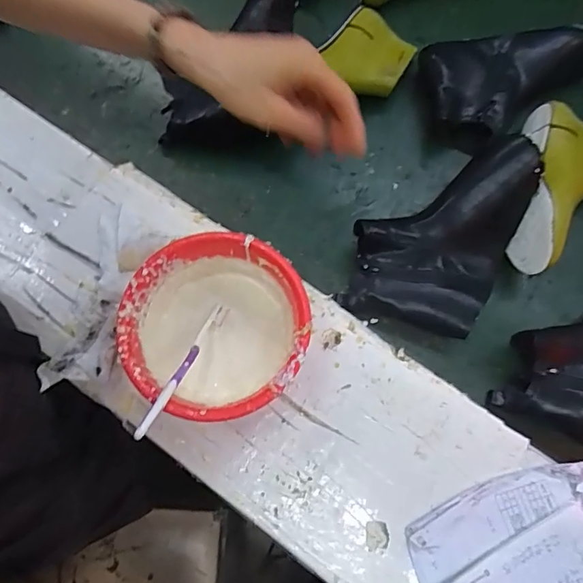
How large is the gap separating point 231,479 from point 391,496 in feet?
0.56

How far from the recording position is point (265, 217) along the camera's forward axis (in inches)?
24.78

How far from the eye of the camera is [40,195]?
0.60 meters

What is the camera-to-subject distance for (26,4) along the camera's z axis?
35.1 centimetres

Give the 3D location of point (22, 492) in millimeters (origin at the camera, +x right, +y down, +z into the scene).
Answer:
(-255, 191, 446)

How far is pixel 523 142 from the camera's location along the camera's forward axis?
0.56 meters

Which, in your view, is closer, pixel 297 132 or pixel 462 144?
pixel 297 132

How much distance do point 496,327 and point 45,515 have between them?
57.7 centimetres

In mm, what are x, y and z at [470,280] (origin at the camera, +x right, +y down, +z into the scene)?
(218, -14, 572)

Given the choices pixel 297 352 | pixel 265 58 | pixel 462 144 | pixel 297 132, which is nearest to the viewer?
pixel 265 58

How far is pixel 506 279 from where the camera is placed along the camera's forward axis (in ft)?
1.94

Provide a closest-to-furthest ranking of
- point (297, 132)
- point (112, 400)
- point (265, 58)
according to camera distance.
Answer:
point (265, 58)
point (297, 132)
point (112, 400)

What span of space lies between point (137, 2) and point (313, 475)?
0.46 metres

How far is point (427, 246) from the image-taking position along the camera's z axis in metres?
0.58

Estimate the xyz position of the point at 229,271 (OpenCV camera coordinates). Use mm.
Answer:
(-73, -24, 551)

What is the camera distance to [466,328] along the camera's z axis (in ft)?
1.83

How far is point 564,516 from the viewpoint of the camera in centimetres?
48.0

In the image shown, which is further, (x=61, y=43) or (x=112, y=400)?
(x=61, y=43)

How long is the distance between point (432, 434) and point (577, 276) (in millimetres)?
298

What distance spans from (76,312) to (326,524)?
0.36 metres

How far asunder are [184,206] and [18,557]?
444 millimetres

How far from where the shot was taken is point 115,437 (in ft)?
2.04

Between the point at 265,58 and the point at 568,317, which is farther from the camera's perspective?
the point at 568,317
